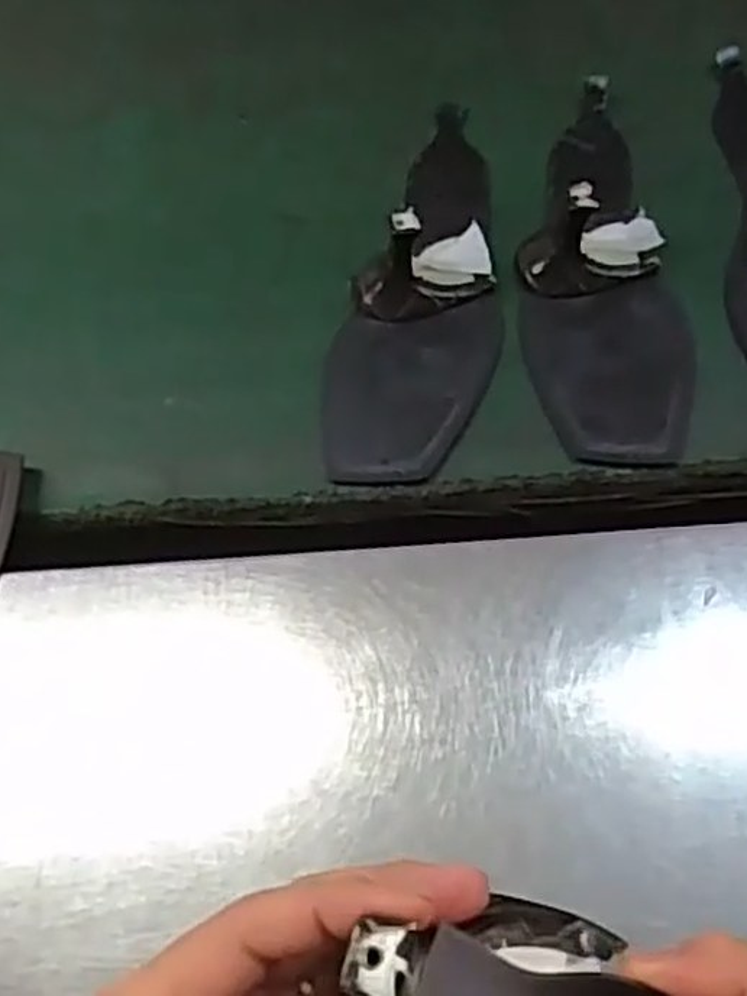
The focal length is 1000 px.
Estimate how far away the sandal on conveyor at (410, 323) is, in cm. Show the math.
Endpoints: (465, 110), (331, 480)
Physical size: about 20.7 cm
Apparent size = sqrt((465 - 331)^2 + (480 - 110)^2) = 394 px
Distance from the camera = focal length * physical size / apparent size = 1000 * 20.7 / 394 = 52.5 cm
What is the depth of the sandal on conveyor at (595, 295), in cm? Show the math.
Endpoints: (579, 101), (682, 457)
Physical size: about 19.5 cm
Apparent size = sqrt((682 - 579)^2 + (457 - 101)^2) = 371 px
Distance from the camera = focal length * physical size / apparent size = 1000 * 19.5 / 371 = 52.6 cm
